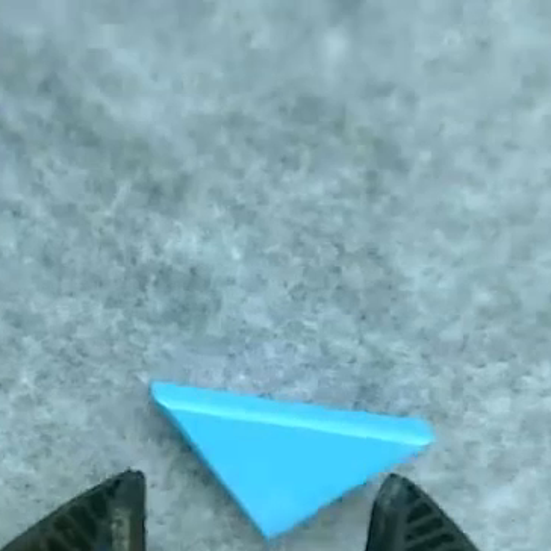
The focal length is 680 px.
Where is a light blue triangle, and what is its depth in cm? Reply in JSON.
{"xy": [288, 450], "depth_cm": 11.3}
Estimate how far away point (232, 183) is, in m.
0.107
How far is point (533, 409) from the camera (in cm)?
11.9
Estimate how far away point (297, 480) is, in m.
0.115
